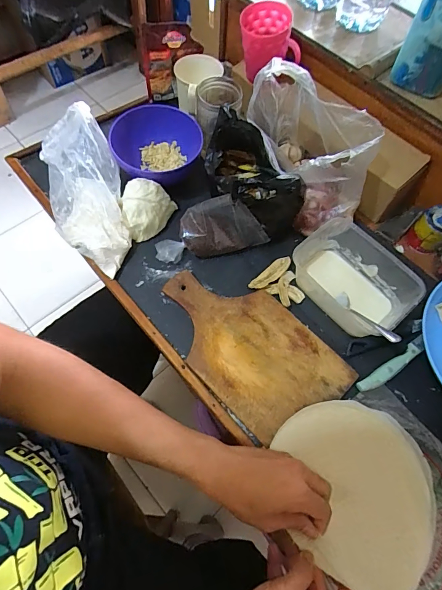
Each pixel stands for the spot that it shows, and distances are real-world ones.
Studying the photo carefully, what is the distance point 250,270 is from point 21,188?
1245mm

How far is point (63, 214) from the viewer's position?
56.9cm

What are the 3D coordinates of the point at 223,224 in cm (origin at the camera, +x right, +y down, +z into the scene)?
(0.3, -11.1, 56.2)

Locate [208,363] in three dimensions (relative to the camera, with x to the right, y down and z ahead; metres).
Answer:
(-0.018, 0.097, 0.505)

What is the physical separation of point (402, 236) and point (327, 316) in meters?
0.208

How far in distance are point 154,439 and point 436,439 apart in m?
0.380

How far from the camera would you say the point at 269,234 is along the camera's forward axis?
576 mm

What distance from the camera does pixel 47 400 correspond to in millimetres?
326

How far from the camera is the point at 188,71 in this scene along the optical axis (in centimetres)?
66.4

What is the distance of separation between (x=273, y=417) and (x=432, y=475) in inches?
8.45

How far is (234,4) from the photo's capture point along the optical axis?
0.675m

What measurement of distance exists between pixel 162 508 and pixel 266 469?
743mm

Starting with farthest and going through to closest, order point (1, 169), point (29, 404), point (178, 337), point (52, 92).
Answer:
1. point (52, 92)
2. point (1, 169)
3. point (178, 337)
4. point (29, 404)

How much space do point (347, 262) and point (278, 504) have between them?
0.374 m

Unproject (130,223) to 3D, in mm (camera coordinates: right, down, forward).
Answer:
(-144, -115, 571)

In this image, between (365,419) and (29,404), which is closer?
(29,404)

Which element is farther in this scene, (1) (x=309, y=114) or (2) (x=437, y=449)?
(1) (x=309, y=114)

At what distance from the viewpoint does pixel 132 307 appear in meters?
0.538

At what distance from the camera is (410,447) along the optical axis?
0.463 metres

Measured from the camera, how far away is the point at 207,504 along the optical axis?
38.07 inches

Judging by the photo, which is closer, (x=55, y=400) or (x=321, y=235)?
(x=55, y=400)

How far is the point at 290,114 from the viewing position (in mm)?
521

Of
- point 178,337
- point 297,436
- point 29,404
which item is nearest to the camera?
point 29,404
